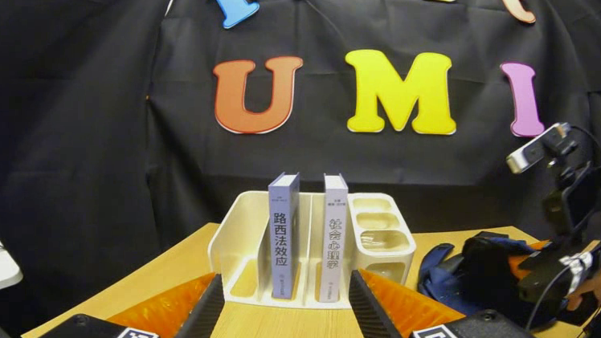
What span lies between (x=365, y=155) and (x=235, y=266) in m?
0.476

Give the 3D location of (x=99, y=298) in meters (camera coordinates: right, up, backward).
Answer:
(-0.362, -0.268, -0.289)

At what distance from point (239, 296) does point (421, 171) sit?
584 mm

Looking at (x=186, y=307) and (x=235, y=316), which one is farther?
(x=235, y=316)

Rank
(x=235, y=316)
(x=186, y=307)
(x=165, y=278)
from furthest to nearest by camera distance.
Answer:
(x=165, y=278) > (x=235, y=316) > (x=186, y=307)

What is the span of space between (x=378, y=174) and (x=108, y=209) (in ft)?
2.725

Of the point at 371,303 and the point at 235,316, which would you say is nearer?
the point at 371,303

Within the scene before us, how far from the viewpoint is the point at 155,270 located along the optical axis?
437 millimetres

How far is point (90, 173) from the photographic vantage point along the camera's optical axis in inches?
22.19

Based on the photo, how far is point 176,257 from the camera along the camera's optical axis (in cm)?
50.7

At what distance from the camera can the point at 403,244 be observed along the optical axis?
0.364 m

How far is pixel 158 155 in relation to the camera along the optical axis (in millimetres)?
764

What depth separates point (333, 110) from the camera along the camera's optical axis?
71.3cm

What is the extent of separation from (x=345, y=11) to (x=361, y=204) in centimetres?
69.0

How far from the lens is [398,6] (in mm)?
641

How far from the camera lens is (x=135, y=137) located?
2.318ft

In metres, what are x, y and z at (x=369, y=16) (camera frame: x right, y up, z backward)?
(0.230, 0.564, -0.665)

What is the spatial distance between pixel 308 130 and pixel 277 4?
525 mm

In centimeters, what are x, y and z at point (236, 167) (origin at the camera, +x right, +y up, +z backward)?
(-19.3, 0.6, -74.8)

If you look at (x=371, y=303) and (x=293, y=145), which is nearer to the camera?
(x=371, y=303)

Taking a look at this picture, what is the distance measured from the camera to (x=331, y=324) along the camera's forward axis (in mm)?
310

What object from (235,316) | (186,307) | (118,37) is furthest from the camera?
(118,37)

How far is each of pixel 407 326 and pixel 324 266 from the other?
0.975 ft
